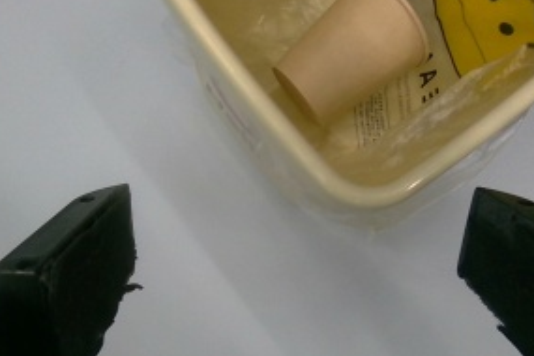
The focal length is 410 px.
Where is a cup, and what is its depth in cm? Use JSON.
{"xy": [351, 49], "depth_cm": 24.9}
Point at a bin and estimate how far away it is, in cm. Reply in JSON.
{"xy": [383, 193], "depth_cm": 15.8}
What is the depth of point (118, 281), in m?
0.086
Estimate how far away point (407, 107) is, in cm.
29.7
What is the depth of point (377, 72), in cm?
25.6
